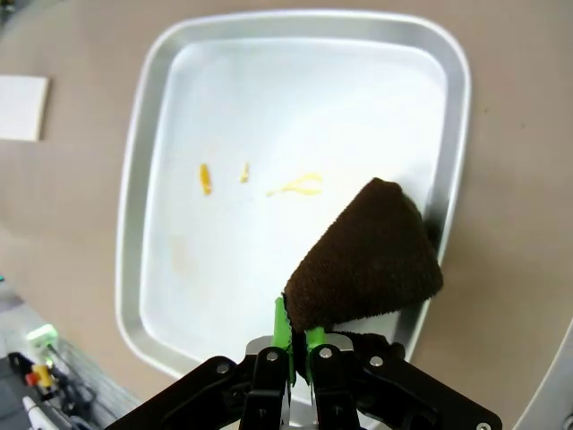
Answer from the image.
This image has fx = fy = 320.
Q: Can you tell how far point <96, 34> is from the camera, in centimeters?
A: 35.9 centimeters
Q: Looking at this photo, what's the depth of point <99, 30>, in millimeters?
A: 356 millimeters
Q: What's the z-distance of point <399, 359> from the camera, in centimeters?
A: 9.1 centimeters
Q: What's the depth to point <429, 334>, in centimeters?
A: 23.5 centimeters
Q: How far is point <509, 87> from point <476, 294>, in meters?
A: 0.162 meters
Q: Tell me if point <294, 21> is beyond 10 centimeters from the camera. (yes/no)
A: yes
